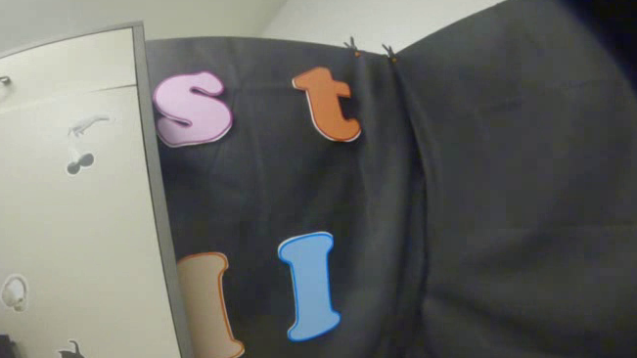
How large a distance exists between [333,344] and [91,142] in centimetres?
76.1

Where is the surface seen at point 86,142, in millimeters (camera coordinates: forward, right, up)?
(316, -277, 69)

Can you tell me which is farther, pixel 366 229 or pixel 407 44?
pixel 407 44

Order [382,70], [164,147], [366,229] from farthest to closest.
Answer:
1. [382,70]
2. [366,229]
3. [164,147]

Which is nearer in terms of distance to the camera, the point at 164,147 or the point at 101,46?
the point at 101,46

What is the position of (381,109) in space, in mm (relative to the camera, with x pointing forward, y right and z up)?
(920, 196, 238)

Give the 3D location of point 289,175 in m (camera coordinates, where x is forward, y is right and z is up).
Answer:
(0.758, -0.069, 0.009)

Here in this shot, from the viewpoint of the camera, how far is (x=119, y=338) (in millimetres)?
267

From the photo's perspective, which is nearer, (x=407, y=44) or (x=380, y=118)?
(x=380, y=118)

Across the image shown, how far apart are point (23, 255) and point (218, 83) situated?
65.5 cm

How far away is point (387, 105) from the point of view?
0.936 m

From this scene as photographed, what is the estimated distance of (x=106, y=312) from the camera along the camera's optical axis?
26.9 centimetres

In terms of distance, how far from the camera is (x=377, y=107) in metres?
0.918

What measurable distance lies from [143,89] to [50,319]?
14.53 inches

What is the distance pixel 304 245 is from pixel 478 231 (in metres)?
0.450

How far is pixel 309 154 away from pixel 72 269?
0.616m

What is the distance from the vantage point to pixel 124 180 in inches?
12.76

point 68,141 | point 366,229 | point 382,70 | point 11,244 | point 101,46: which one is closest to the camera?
point 11,244

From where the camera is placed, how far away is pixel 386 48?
3.724ft

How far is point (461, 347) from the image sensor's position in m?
0.695

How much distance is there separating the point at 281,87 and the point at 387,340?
83.4 cm

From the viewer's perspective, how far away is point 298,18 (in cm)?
185.5

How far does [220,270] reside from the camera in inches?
25.25
